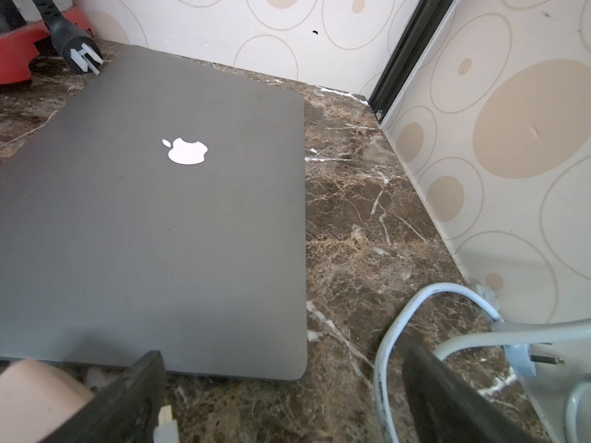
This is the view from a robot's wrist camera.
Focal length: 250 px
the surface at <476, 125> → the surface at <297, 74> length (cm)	26
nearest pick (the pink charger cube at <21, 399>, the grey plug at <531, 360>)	pink charger cube
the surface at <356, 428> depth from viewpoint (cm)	15
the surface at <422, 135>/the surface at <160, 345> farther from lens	surface at <422, 135>
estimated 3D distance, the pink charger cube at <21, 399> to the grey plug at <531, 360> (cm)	35
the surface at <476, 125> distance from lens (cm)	31
